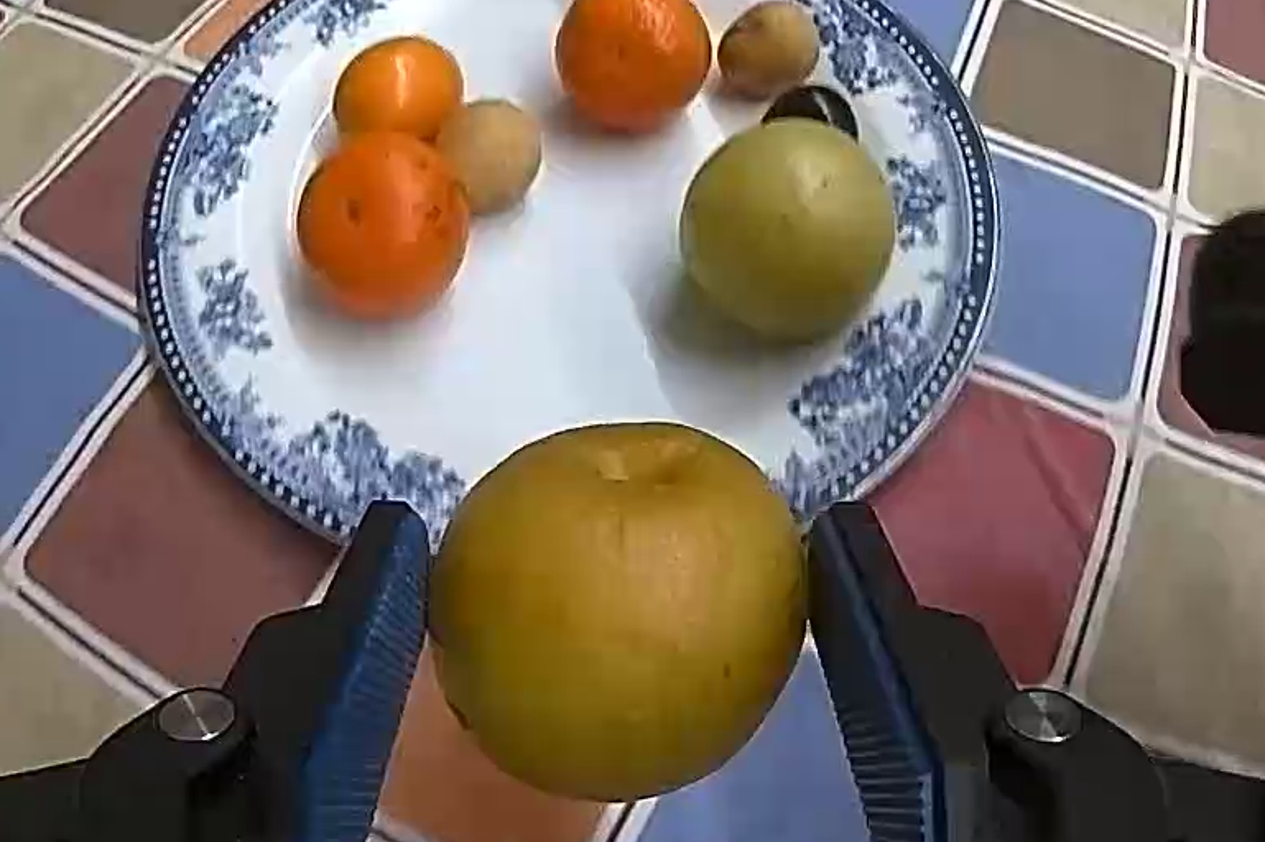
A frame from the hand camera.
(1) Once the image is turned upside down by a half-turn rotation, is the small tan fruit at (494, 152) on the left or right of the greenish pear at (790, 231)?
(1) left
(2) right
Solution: (2)
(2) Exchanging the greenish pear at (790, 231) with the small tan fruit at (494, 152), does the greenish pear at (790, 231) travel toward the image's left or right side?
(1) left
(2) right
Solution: (1)
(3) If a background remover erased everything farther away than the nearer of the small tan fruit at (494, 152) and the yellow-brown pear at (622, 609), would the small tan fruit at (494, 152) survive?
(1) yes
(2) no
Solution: (2)
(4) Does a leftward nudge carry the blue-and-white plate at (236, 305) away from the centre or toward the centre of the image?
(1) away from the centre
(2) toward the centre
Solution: (1)
